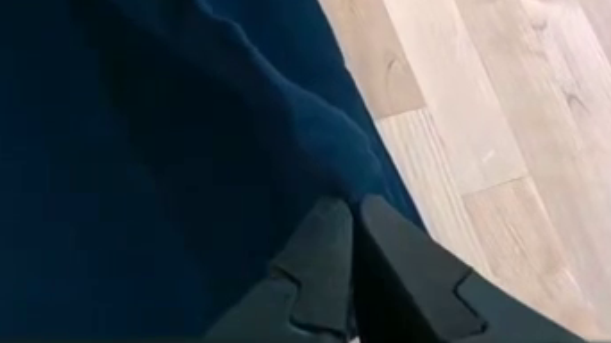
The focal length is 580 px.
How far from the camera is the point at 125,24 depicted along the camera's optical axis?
0.270m

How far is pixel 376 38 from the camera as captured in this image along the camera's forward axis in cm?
31.3

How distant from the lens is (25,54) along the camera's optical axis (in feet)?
0.837

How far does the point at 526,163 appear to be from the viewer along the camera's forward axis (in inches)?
12.66

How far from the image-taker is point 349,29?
31.0 cm

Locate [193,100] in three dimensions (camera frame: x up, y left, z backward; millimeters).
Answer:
(33, 52, -267)

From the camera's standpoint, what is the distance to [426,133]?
0.307m

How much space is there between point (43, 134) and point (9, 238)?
4.5 centimetres

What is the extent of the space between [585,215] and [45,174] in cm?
27.7

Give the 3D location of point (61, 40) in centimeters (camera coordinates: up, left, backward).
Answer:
(6.1, 11.3, -26.2)

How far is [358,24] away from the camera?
31.2 cm

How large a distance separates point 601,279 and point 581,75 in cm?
12.2

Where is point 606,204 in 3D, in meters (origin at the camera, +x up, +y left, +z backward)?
(-0.018, -0.170, -0.330)

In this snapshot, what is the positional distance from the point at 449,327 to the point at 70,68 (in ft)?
0.788

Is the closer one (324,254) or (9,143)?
(324,254)

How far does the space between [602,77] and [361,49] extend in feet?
0.533

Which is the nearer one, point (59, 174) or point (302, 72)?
point (59, 174)

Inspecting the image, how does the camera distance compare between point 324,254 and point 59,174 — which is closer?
point 324,254

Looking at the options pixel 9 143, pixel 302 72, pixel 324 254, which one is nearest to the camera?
pixel 324 254

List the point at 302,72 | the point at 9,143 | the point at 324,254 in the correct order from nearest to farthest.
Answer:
1. the point at 324,254
2. the point at 9,143
3. the point at 302,72

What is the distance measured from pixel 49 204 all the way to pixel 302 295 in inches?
8.01

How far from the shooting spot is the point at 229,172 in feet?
0.859

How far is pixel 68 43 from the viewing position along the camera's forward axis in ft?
0.860
